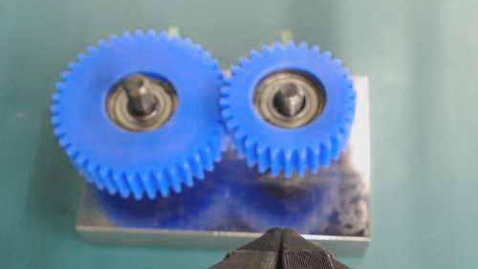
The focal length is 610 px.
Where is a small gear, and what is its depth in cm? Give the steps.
Location: (248, 116)
Edges: (220, 105), (354, 115)
Size in the image = sqrt((354 - 220)^2 + (115 - 105)^2) = 134 px
Actual size ≈ 6.0 cm
Depth = focal length * actual size / size in the image = 610 * 6.0 / 134 = 27.3 cm
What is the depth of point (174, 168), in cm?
26.5
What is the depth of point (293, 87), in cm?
27.0
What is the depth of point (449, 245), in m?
0.33
